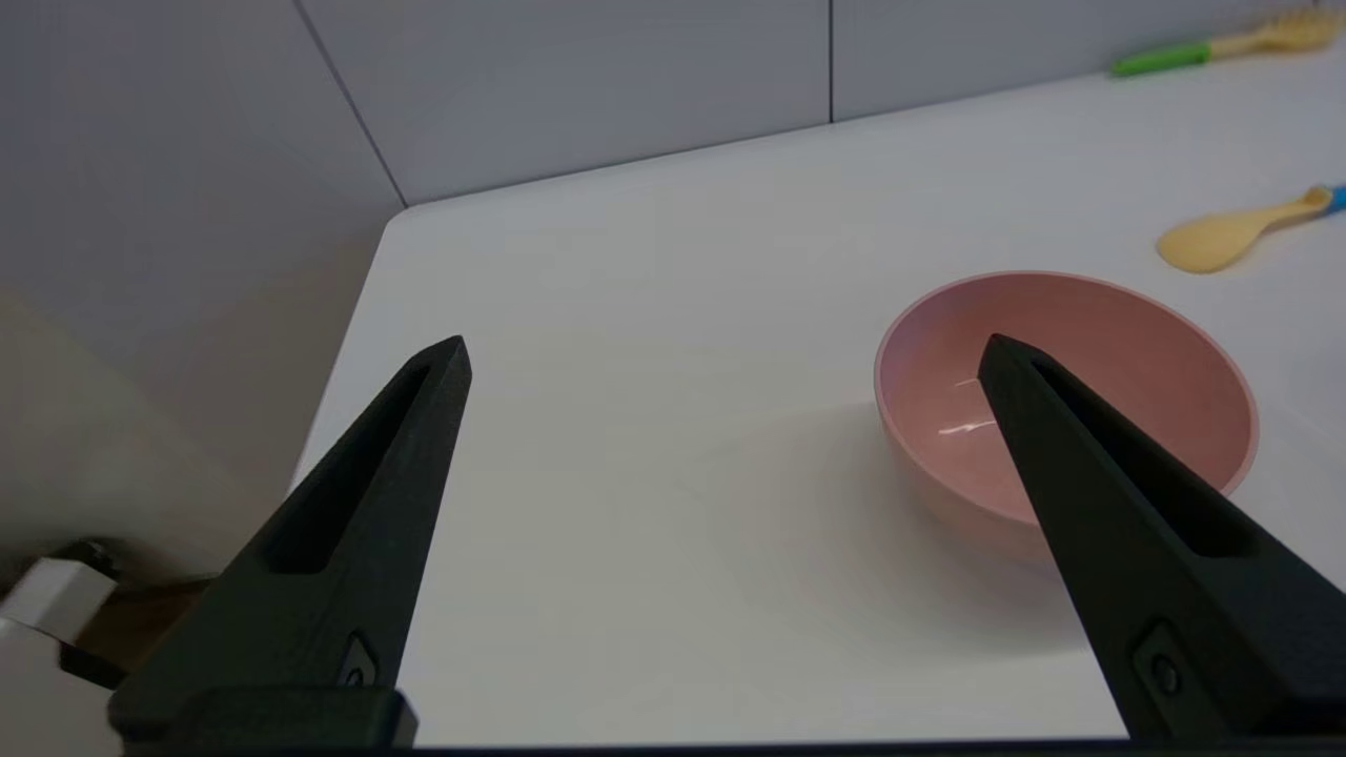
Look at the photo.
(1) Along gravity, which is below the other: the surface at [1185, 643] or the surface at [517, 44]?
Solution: The surface at [517, 44] is lower.
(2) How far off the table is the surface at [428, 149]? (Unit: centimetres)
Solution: Its height is 5.0 cm.
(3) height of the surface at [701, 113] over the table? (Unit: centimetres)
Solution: Its height is 3.1 cm.
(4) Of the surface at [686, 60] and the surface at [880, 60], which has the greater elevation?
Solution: The surface at [686, 60] is higher.
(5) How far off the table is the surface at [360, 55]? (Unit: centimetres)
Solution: It's 13.6 cm up.
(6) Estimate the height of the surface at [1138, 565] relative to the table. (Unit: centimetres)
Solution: It's 23.2 cm up.
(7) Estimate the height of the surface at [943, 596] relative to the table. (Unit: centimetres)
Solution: It's 0.0 cm up.
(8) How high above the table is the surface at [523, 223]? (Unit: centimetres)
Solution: Its height is 0.0 cm.
